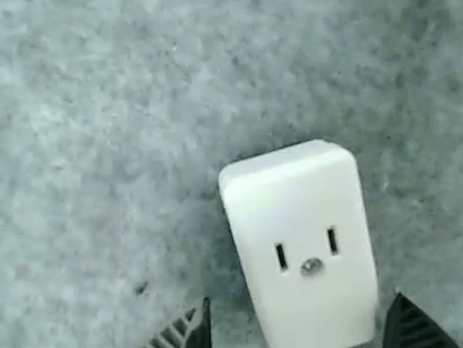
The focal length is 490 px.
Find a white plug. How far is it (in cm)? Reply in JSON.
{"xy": [294, 202], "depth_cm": 10.6}
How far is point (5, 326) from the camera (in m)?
0.126
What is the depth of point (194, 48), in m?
0.116
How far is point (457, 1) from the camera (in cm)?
12.1
